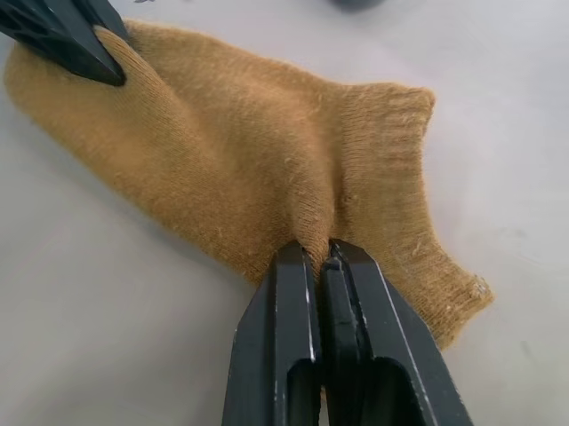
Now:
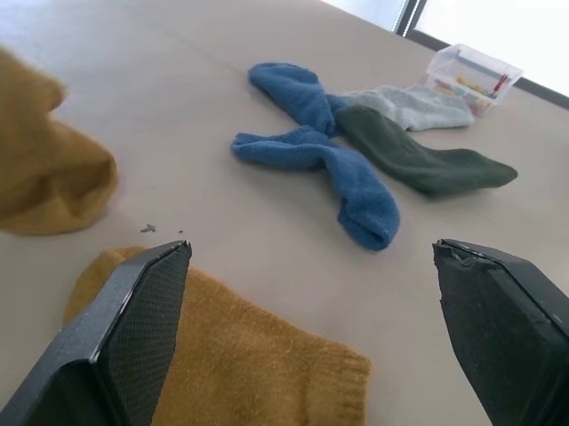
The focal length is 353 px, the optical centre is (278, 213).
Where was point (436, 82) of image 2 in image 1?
out of view
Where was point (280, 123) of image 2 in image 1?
out of view
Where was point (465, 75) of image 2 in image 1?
out of view
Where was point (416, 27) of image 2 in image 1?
out of view
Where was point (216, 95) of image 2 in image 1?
out of view
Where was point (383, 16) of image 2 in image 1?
out of view
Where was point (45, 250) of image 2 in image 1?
out of view
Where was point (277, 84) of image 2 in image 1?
out of view
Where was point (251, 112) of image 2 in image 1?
out of view
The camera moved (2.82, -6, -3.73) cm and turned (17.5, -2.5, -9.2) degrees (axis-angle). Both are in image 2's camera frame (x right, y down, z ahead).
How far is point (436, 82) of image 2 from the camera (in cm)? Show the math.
In image 1: out of view, so can't triangulate
Depth by eye ≈ 48.1 cm
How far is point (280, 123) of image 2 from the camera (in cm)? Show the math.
In image 1: out of view, so can't triangulate
Depth by eye ≈ 33.7 cm
